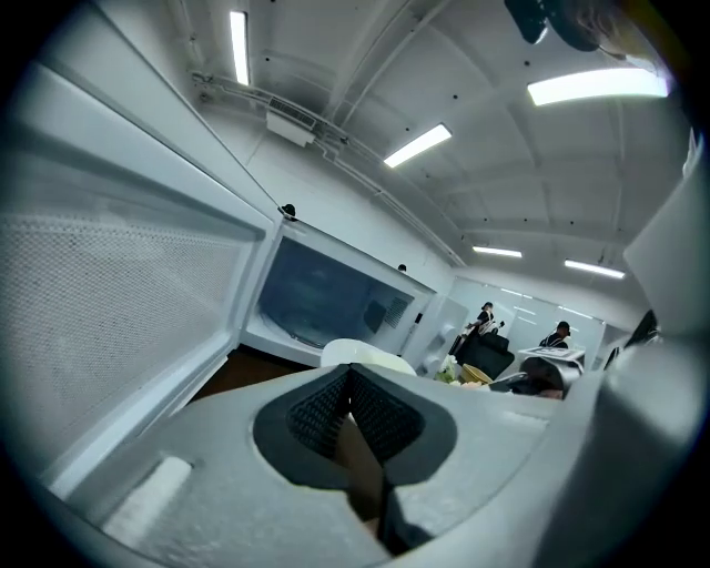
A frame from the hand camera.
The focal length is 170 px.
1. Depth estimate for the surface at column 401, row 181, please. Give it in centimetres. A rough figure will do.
332 centimetres, roughly.
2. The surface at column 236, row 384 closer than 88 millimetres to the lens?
nope
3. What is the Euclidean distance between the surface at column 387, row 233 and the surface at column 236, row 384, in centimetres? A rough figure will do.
Around 403 centimetres.
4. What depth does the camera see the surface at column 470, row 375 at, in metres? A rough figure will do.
The camera is 0.61 metres from the surface at column 470, row 375.
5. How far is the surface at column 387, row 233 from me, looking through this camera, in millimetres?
Close to 3870 millimetres.
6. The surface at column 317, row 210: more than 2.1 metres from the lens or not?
yep
